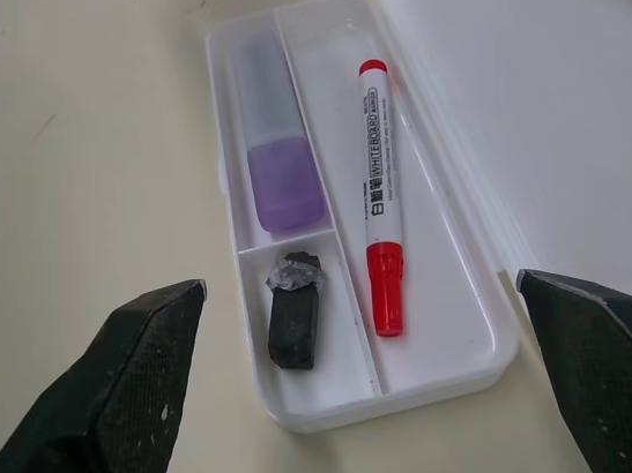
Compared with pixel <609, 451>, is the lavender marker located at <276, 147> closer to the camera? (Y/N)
N

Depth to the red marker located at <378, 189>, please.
17.5 centimetres

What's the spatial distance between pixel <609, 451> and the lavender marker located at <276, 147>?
14.9 centimetres

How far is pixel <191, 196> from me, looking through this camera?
20.0 centimetres

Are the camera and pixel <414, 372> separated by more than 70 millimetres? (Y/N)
Y

